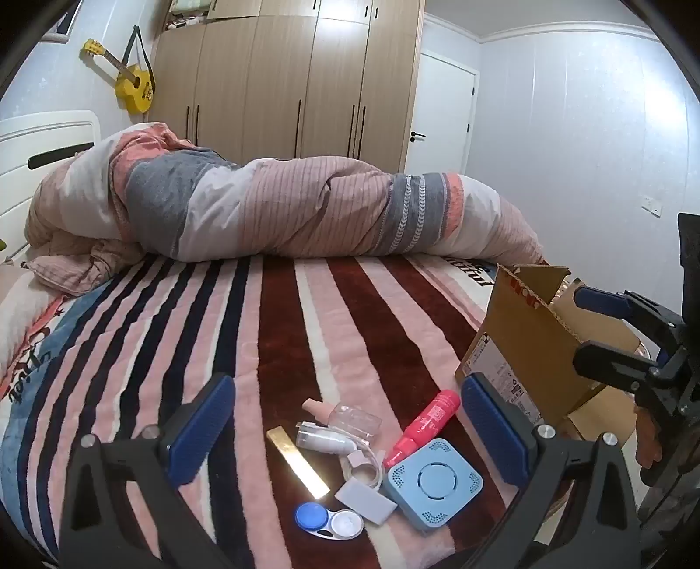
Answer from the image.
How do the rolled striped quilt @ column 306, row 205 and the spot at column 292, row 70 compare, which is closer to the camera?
Looks like the rolled striped quilt @ column 306, row 205.
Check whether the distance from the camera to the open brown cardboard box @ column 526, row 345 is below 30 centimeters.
yes
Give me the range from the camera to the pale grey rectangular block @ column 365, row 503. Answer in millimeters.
Roughly 190 millimeters.
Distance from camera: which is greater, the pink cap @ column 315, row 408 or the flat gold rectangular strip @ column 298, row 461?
The pink cap, by depth.
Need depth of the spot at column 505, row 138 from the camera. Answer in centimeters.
196.0 centimeters.
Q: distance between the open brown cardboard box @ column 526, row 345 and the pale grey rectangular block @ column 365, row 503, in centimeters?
Somewhere around 21.0 centimeters.
